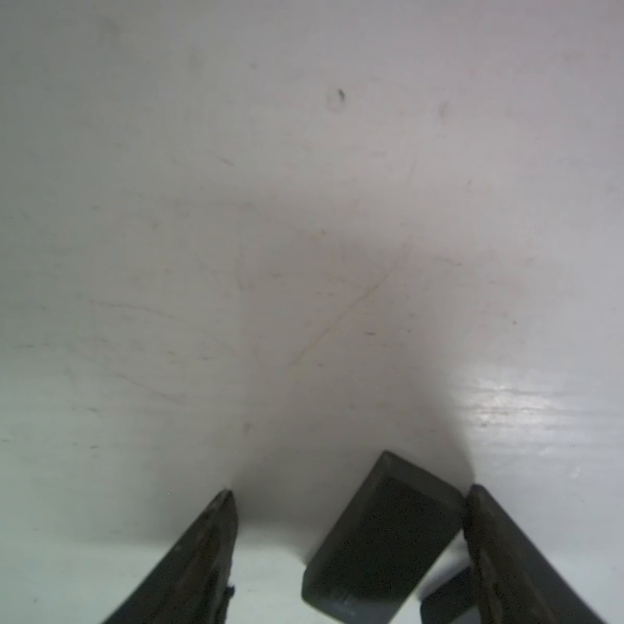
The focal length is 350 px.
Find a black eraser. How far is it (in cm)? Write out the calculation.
Pixel: (398, 525)
Edge pixels: (339, 517), (424, 574)
Size in pixels = √((424 − 339)² + (574 − 517)²) = 102 px
Actual size ≈ 2.6 cm
Depth = focal length × actual size ÷ size in pixels = 350 × 2.6 ÷ 102 = 8.9 cm
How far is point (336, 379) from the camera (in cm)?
8.8
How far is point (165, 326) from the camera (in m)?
0.085
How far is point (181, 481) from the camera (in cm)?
9.6
